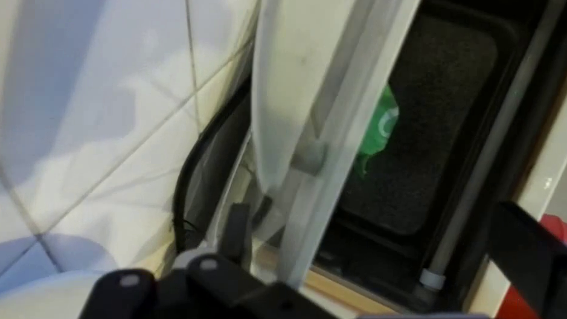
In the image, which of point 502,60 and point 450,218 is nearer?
point 450,218

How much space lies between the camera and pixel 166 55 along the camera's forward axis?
211mm

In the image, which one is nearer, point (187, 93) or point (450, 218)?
point (187, 93)

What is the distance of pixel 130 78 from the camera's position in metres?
0.194

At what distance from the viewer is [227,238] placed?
0.129 meters

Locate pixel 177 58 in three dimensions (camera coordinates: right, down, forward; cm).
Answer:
(-5.2, -5.0, 22.1)

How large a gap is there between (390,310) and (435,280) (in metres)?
0.059

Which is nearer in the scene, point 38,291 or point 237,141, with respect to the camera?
point 38,291

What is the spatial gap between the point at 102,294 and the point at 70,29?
0.097m

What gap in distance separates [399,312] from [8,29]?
23.7cm

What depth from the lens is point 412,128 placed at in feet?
1.598

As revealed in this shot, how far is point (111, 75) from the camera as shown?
0.596 ft

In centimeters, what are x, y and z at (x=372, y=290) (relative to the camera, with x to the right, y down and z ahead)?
(5.6, 8.3, 27.8)

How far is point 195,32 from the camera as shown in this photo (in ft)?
0.745

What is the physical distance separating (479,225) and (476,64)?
0.219m

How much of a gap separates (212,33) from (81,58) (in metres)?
0.091

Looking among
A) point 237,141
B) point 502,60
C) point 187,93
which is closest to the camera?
point 187,93

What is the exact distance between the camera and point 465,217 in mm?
331

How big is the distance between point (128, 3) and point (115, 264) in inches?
5.50

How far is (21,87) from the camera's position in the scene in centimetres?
14.5

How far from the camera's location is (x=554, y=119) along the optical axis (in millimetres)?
245

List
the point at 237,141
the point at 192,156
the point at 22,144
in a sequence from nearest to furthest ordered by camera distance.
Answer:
the point at 22,144, the point at 192,156, the point at 237,141

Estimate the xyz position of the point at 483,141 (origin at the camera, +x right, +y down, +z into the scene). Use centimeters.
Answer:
(16.2, -1.5, 35.6)
